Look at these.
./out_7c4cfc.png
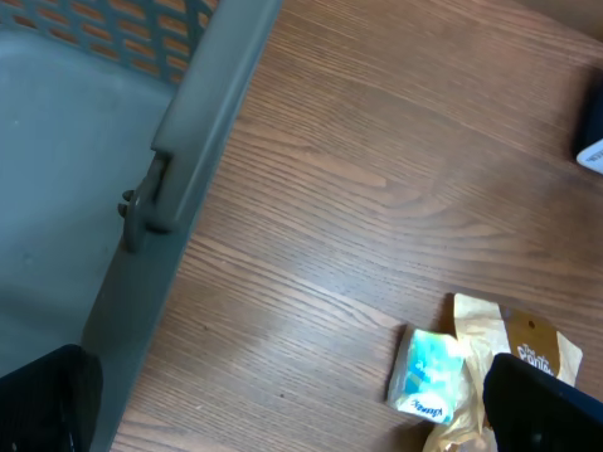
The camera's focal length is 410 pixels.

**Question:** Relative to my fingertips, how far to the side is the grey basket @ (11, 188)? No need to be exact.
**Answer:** 25 cm left

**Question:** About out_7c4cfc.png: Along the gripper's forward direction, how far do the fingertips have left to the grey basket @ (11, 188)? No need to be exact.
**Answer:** 27 cm

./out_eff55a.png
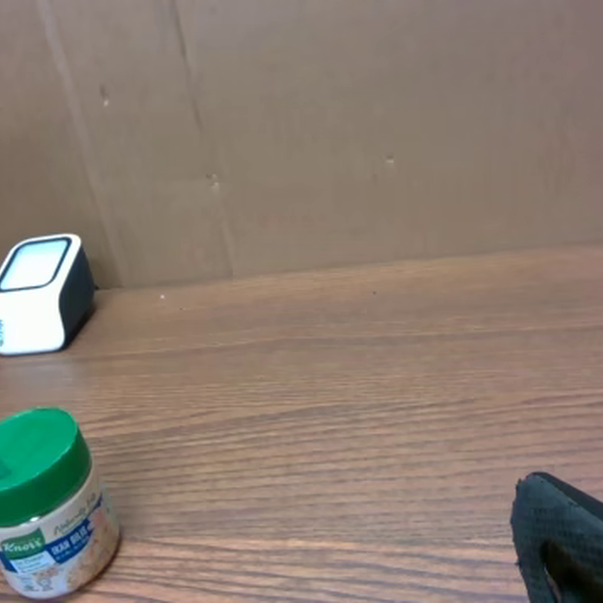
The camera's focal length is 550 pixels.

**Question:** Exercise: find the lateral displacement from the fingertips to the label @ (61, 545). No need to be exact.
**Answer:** 10 cm left

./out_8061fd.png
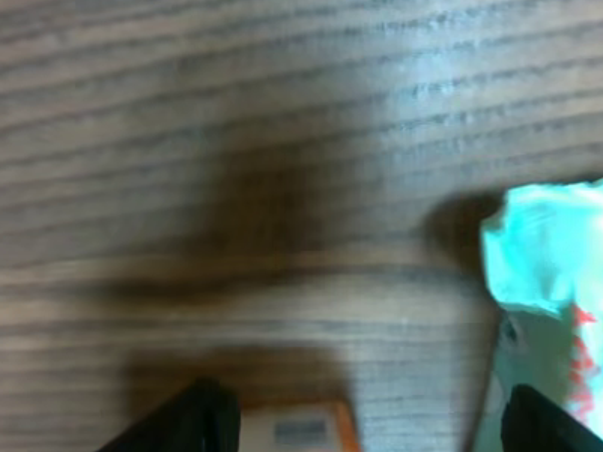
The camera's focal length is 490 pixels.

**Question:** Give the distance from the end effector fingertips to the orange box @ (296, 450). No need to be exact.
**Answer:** 2 cm

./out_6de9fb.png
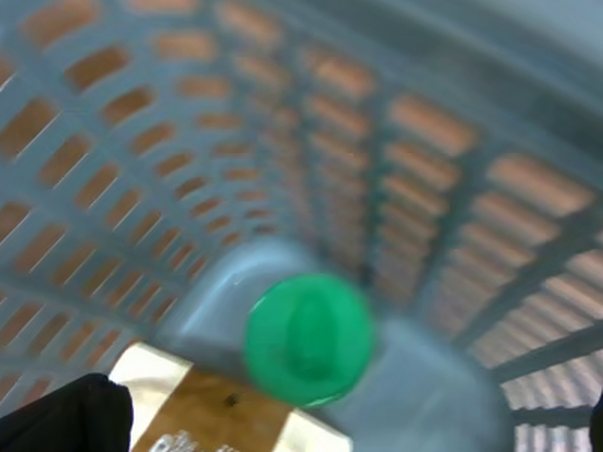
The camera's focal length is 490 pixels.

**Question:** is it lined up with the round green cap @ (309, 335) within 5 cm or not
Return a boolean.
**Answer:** false

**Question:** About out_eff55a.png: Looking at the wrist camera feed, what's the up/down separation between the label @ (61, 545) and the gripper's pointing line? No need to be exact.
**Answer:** 16 cm down

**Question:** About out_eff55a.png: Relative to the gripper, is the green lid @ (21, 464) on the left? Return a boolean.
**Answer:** true

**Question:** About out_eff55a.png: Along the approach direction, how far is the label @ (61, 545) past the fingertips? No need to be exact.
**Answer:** 13 cm

